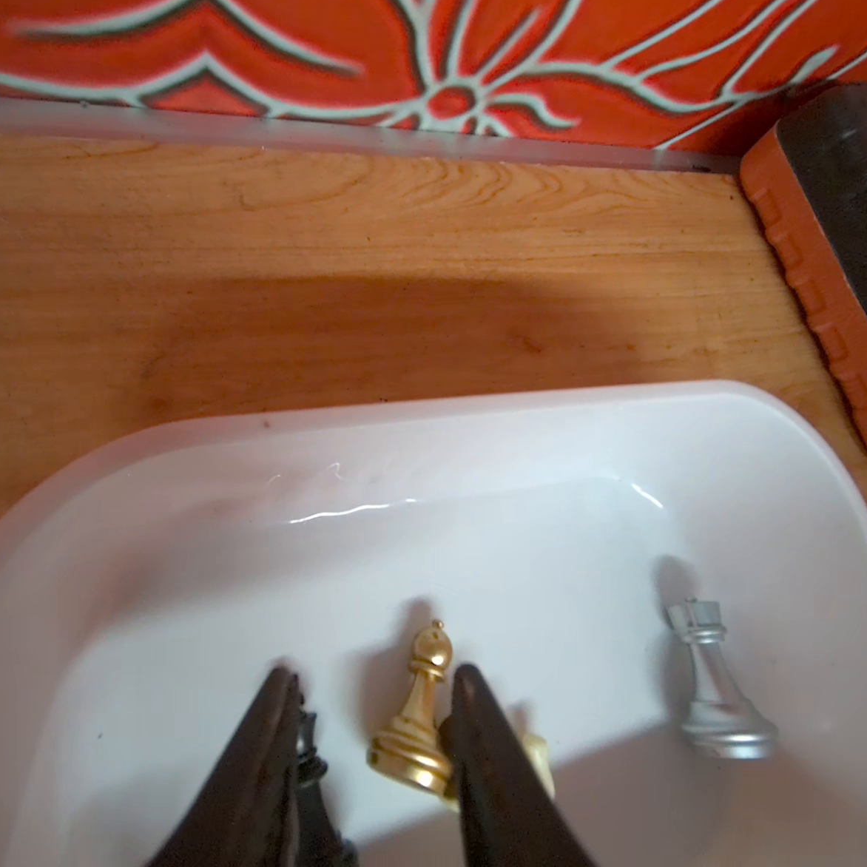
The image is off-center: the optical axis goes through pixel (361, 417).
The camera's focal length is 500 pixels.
x, y, z in m of the gold bishop relative to the camera (x right, y down, z forward)?
Answer: (0.013, 0.082, 0.142)
